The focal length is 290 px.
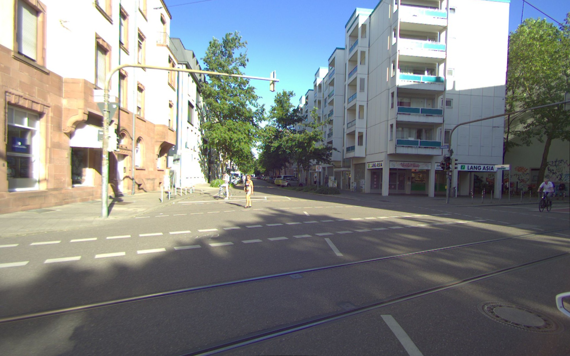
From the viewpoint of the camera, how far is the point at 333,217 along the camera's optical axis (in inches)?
403

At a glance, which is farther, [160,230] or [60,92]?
[60,92]

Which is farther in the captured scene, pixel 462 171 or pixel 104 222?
pixel 462 171

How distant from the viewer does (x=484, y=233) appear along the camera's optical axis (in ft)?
26.8

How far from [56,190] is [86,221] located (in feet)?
15.0

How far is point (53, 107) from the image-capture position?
39.0ft

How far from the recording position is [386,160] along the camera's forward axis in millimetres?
27053

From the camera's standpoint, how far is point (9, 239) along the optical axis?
6.37 metres

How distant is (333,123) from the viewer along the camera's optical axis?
39513 millimetres

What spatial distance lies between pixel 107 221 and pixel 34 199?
13.2 feet

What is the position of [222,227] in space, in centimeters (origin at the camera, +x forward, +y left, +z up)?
(806, 177, -127)

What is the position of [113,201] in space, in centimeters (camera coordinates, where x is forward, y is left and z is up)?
(1402, 831, -99)

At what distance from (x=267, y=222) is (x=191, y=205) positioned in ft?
22.0

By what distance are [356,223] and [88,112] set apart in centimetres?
1302

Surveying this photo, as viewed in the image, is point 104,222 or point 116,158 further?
point 116,158

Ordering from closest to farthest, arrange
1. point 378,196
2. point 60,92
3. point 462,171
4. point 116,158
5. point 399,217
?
point 399,217, point 60,92, point 116,158, point 378,196, point 462,171

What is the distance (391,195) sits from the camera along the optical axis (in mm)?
24241

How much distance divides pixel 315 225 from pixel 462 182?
30.7m

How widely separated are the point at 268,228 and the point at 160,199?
10.5 meters

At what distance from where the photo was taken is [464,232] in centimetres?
817

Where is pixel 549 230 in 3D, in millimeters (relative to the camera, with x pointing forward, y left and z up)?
(8946, -8028, -1477)

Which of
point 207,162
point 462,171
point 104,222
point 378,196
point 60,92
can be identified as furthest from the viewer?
point 207,162

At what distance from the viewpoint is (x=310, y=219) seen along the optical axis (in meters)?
9.83
